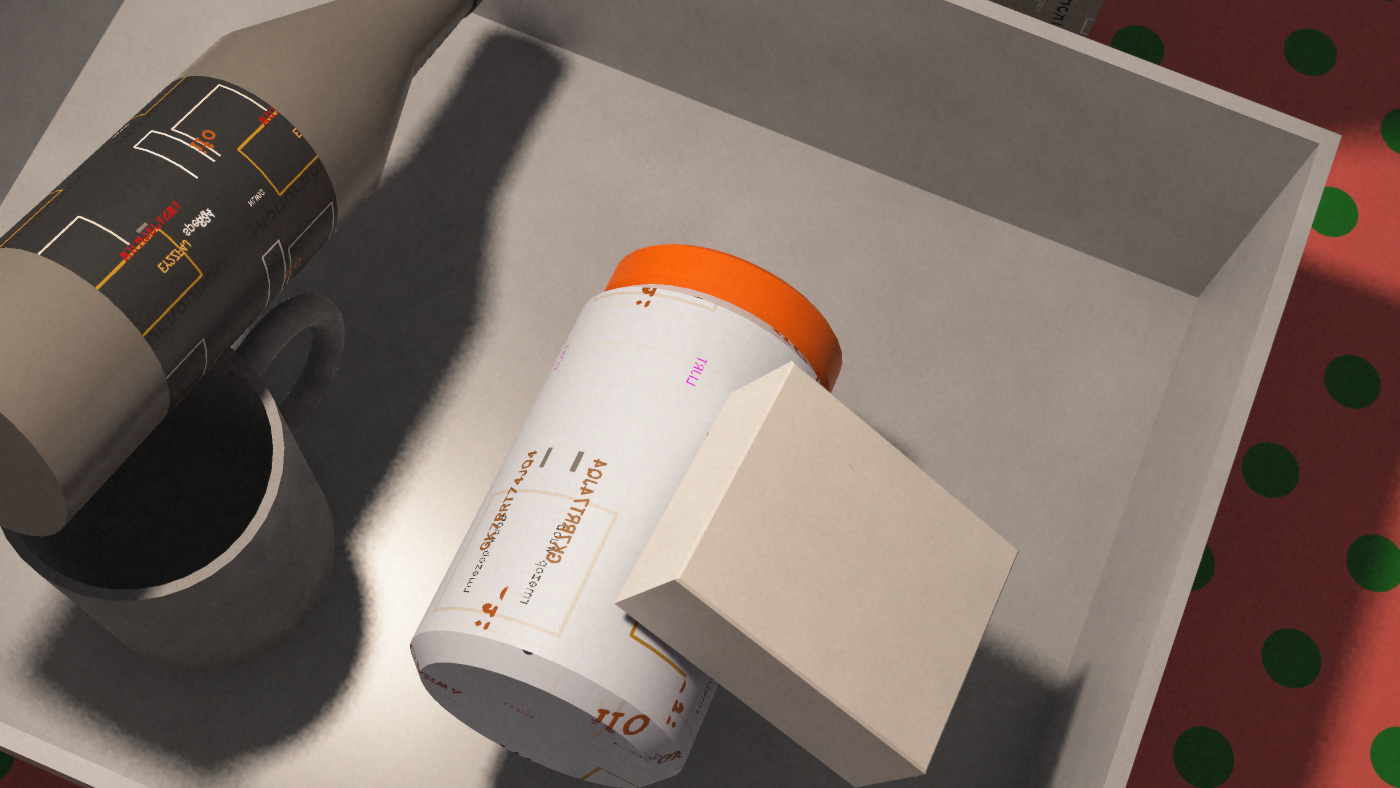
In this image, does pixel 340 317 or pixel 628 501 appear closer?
pixel 628 501

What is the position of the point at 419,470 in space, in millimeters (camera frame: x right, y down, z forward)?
(-92, 25, 610)

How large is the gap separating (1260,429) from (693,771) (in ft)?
0.738

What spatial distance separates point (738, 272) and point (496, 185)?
150 millimetres

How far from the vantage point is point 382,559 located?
59.9 centimetres

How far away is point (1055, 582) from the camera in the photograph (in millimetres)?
607

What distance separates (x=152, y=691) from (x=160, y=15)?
9.51 inches

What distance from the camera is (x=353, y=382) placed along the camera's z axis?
61.9 centimetres

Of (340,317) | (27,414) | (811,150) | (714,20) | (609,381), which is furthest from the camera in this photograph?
(811,150)

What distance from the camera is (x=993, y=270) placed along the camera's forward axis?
0.642 metres

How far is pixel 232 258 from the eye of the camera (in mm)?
476

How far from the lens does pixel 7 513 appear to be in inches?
18.22

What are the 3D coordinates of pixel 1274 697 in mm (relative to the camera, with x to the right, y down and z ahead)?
(186, 98, 601)

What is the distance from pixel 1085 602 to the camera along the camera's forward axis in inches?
23.82

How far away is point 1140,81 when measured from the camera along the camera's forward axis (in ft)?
1.771

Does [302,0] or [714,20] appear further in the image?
[302,0]

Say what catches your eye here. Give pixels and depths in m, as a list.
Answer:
- jar [595,513]: 0.485 m
- box [822,579]: 0.465 m

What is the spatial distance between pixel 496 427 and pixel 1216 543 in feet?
0.794
